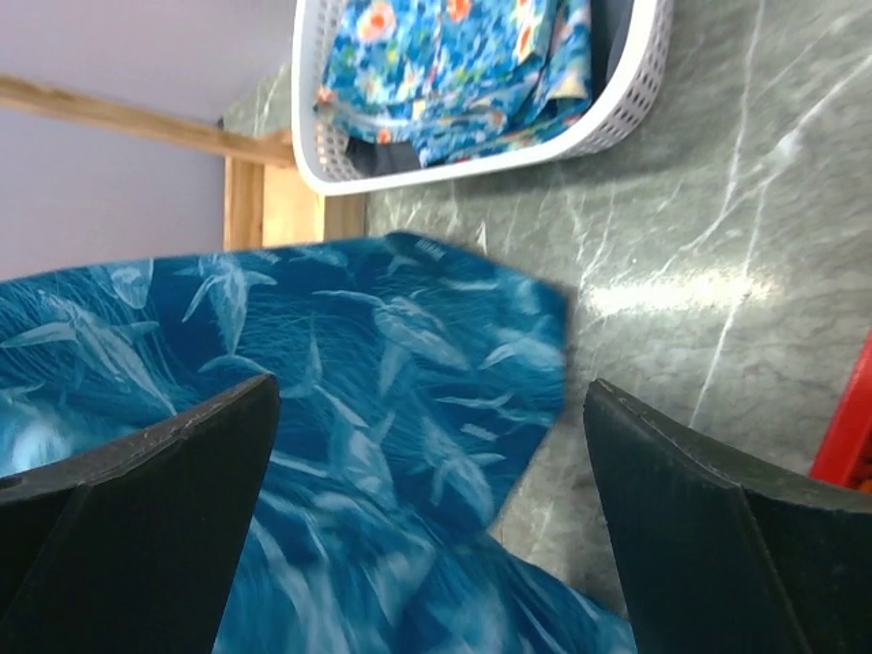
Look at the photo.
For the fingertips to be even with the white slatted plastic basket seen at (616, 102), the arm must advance 7.9 in.
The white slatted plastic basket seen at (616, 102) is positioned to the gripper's right.
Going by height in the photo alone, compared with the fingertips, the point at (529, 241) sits higher.
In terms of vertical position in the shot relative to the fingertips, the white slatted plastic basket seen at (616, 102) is further up.
